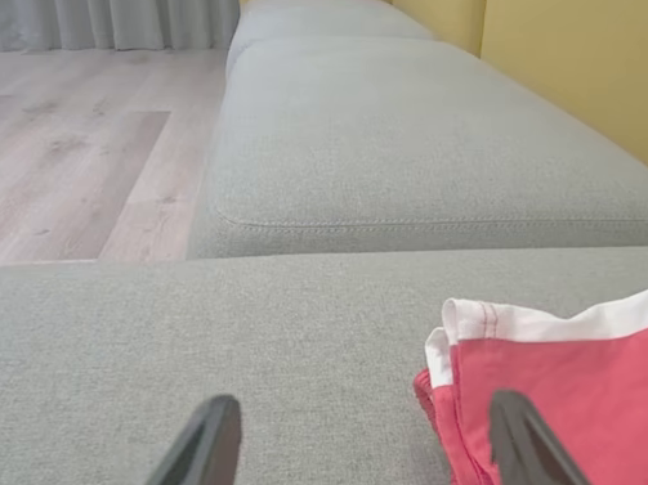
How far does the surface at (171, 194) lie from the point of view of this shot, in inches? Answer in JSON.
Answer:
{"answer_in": 65.3}
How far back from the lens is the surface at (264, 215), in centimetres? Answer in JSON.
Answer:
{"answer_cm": 64.2}
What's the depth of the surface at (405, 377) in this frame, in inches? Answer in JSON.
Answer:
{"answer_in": 12.3}
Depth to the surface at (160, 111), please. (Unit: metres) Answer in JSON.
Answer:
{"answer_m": 2.430}
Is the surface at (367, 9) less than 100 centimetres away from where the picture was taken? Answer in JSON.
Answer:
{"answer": false}
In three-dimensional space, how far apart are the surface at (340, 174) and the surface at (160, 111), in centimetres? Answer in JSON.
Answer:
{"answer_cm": 188.6}
